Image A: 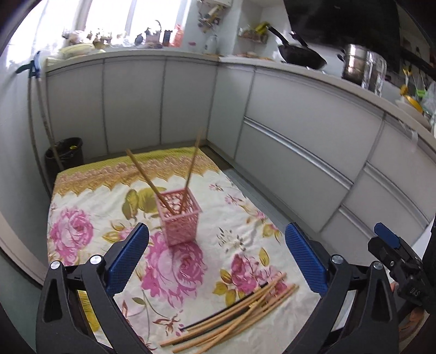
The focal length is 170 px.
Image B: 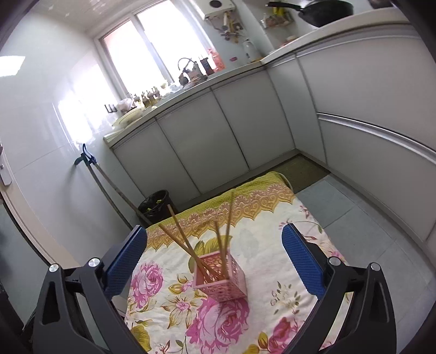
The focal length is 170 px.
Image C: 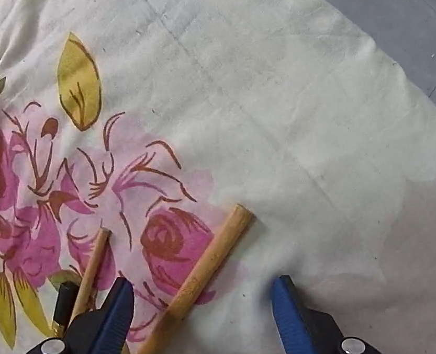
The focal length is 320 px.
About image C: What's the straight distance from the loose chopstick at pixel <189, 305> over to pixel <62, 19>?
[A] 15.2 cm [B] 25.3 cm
A
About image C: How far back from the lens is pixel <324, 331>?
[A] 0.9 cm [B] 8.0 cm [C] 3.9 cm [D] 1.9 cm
B
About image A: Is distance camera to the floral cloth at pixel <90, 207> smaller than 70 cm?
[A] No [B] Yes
B
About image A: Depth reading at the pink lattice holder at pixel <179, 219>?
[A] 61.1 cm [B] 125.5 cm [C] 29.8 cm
C
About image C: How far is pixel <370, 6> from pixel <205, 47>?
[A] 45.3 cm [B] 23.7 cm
A
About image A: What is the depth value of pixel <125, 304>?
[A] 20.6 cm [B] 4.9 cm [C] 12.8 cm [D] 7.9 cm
A
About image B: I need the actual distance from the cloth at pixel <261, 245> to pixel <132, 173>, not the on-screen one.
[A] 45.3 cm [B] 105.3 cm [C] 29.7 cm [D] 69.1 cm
B
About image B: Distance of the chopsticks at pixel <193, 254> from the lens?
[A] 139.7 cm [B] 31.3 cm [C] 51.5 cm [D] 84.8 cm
B
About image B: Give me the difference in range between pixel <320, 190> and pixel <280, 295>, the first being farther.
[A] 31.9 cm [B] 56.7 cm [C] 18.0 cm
B
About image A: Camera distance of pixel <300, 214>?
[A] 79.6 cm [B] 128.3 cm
A
